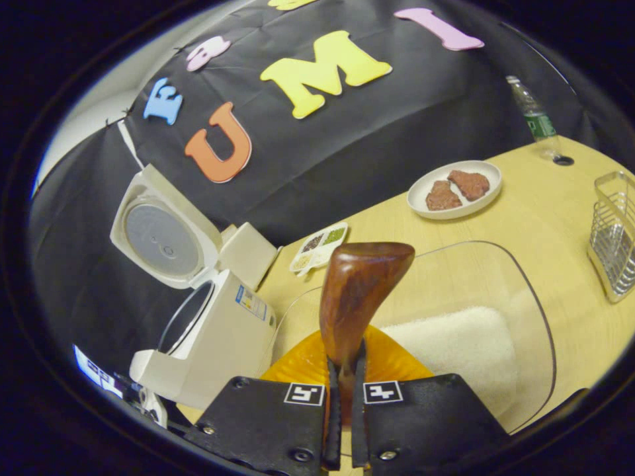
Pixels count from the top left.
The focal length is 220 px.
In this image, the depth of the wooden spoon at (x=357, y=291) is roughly 77 mm.
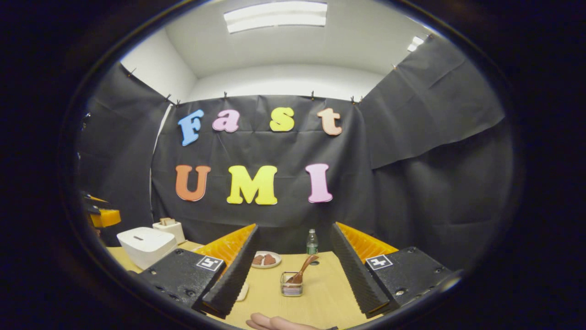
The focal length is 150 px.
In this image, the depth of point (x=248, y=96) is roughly 1199 mm.
